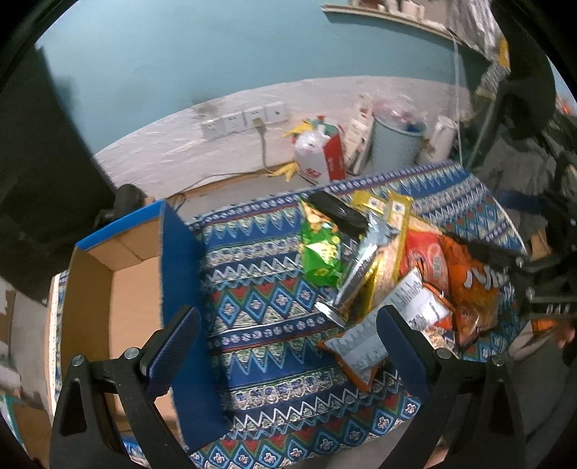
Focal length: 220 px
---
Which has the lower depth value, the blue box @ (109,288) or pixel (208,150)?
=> the blue box @ (109,288)
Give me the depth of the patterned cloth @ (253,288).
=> 29.8 cm
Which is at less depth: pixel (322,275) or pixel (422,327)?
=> pixel (422,327)
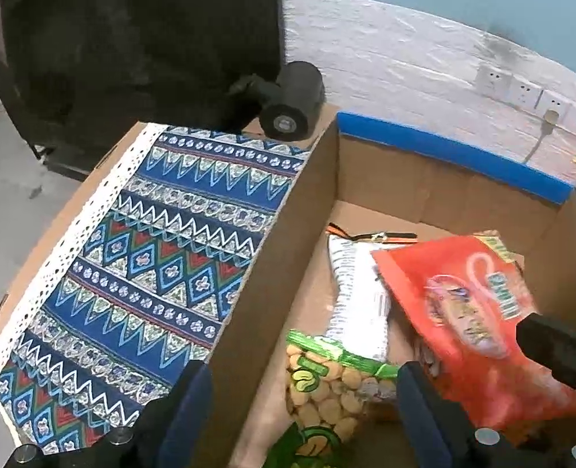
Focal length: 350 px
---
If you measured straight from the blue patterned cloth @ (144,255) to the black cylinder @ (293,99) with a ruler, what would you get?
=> 56.1 cm
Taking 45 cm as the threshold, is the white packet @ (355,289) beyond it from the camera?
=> no
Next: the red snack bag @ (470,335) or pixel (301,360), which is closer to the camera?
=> the red snack bag @ (470,335)
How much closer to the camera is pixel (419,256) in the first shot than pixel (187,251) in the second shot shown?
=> 6.9 cm
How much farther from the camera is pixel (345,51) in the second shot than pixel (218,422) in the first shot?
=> 62.1 cm
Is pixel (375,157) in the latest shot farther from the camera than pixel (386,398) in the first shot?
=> yes
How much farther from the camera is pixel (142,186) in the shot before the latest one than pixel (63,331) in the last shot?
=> 55.3 cm
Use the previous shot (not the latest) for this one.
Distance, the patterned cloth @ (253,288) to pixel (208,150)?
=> 73.3 cm
